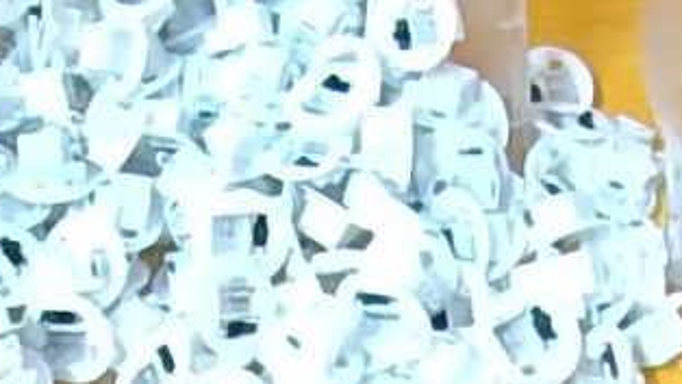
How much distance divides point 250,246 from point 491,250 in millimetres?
81

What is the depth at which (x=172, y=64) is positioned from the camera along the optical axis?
0.444 metres

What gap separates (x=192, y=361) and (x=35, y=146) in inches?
3.76

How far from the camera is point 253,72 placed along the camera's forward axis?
0.435m

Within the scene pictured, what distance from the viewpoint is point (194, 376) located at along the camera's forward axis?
0.382 metres

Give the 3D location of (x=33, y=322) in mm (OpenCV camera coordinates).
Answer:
(-103, 44, 401)

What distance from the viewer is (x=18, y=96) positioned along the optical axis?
0.425m

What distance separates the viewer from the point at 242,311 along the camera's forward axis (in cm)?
40.1

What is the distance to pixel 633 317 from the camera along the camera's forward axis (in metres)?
0.412

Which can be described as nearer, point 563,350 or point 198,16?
point 563,350

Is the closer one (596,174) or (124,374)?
(124,374)

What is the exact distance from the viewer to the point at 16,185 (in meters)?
0.413

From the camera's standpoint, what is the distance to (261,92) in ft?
1.431

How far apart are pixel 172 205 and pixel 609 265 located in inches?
5.98

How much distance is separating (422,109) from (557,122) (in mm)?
66

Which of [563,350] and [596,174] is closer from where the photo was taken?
[563,350]

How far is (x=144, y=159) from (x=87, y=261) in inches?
1.68

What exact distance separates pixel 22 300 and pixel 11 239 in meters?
0.022

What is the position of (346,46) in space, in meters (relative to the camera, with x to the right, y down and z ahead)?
(0.002, -0.053, 0.442)

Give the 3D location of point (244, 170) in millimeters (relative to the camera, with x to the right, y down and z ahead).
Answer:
(-34, -8, 430)

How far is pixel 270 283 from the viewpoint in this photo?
16.13 inches
